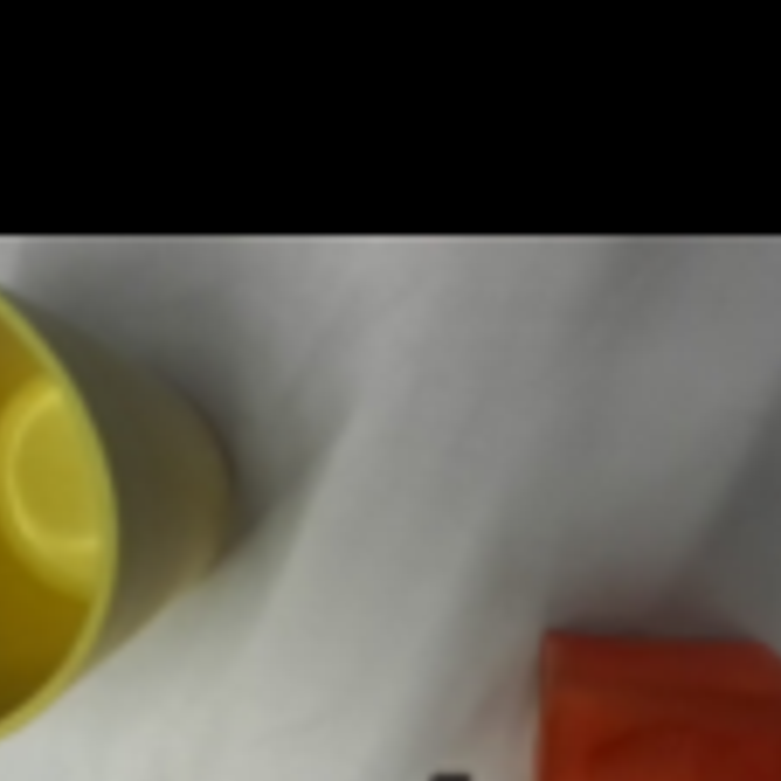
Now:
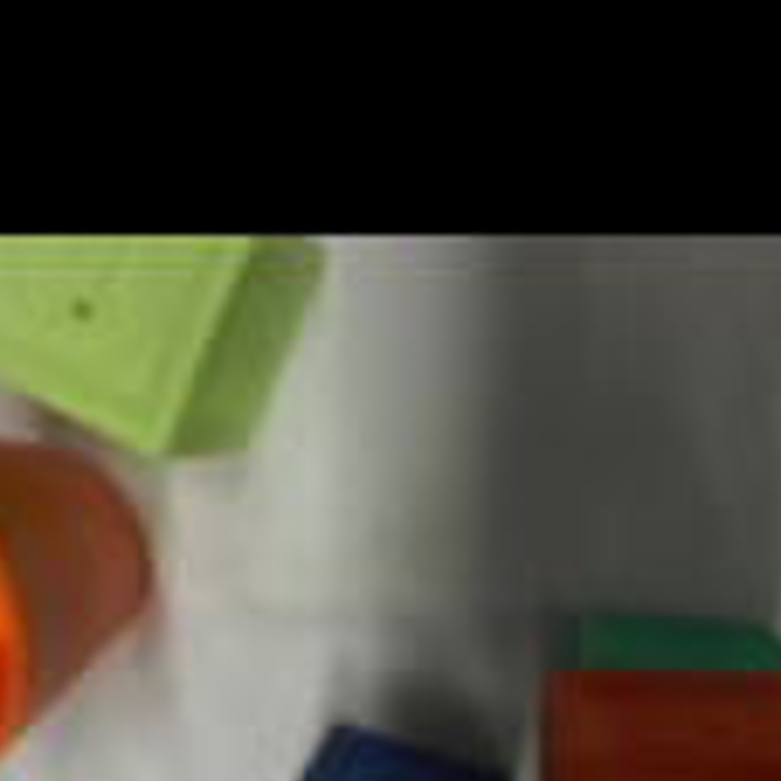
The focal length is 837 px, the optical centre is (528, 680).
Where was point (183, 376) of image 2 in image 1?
out of view
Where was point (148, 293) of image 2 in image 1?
out of view
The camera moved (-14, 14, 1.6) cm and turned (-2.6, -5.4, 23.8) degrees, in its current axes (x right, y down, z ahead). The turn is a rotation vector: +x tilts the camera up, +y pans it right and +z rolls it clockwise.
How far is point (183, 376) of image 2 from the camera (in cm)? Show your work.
Same point in image 1: out of view, so can't triangulate
Estimated depth ≈ 16.7 cm
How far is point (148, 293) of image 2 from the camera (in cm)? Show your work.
Same point in image 1: out of view, so can't triangulate
Estimated depth ≈ 16.3 cm
